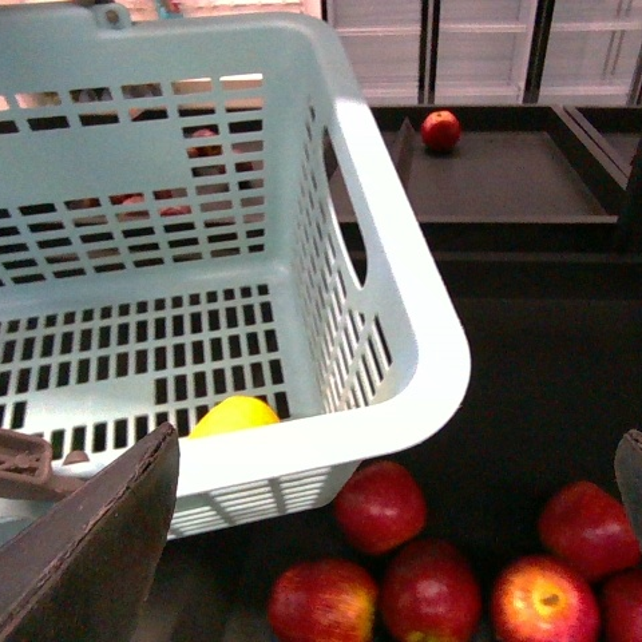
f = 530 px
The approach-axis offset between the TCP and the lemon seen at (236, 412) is 7 inches.
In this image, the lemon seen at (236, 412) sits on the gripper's left.
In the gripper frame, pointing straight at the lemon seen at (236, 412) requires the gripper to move down.
